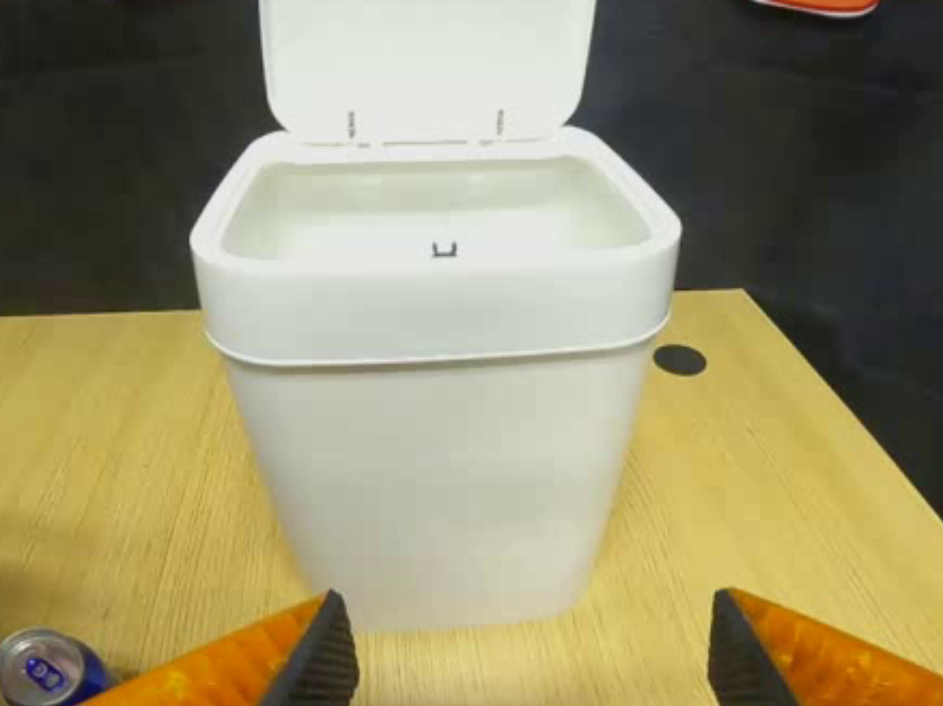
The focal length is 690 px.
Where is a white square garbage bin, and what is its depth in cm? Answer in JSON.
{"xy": [399, 300], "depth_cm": 24.2}
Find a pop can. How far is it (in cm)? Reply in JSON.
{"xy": [46, 666], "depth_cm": 22.4}
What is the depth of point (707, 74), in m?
0.569
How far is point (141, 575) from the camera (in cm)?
39.3
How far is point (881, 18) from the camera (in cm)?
54.0
